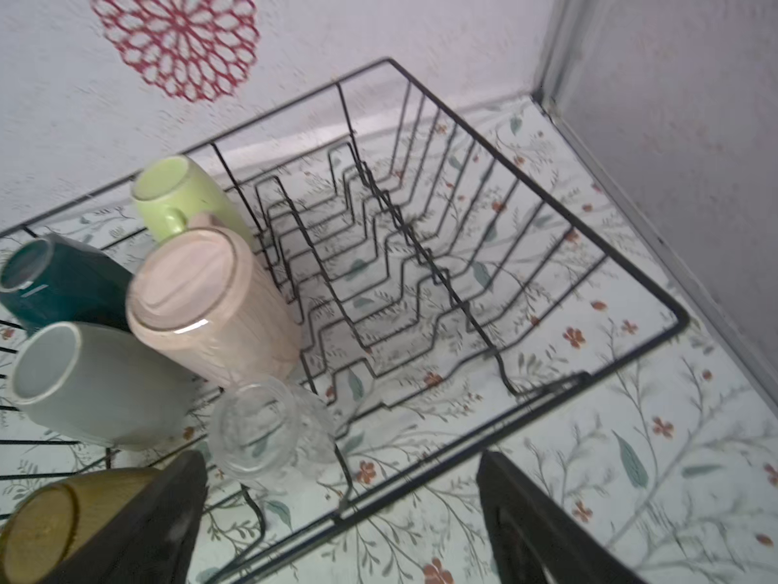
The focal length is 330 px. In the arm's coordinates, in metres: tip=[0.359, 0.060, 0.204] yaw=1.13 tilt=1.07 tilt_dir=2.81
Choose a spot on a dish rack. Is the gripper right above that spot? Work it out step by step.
Dish rack: at (412, 244)
Going straight down, the gripper lands at: (390, 499)
Offset right in the picture ≈ 0.045 m
Offset up in the picture ≈ 0.225 m
Picture right, in the arm's axes = (cos(yaw), sin(yaw)) = (cos(1.13), sin(1.13)) = (0.427, 0.904)
Picture up, in the arm's axes = (-sin(yaw), cos(yaw)) = (-0.904, 0.427)
Move = offset right · picture right + offset up · picture up = 0.045 · (0.427, 0.904) + 0.225 · (-0.904, 0.427) = (-0.184, 0.137) m
Target = tip + move = (0.359, 0.060) + (-0.184, 0.137) = (0.175, 0.197) m
Distance to move = √((-0.184)² + 0.137²) = 0.229 m
Lined up (within 0.02 m)? 0.229 ≥ 0.02, so no
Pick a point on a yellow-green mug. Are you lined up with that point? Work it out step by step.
Yellow-green mug: at (176, 191)
Going straight down, the gripper lands at: (390, 499)
Offset right in the picture ≈ -0.150 m
Offset up in the picture ≈ 0.202 m
Picture right, in the arm's axes = (cos(yaw), sin(yaw)) = (cos(1.13), sin(1.13)) = (0.427, 0.904)
Picture up, in the arm's axes = (-sin(yaw), cos(yaw)) = (-0.904, 0.427)
Move = offset right · picture right + offset up · picture up = -0.150 · (0.427, 0.904) + 0.202 · (-0.904, 0.427) = (-0.247, -0.049) m
Target = tip + move = (0.359, 0.060) + (-0.247, -0.049) = (0.112, 0.011) m
Distance to move = √((-0.247)² + (-0.049)²) = 0.252 m
Lined up (within 0.02 m)? 0.252 ≥ 0.02, so no
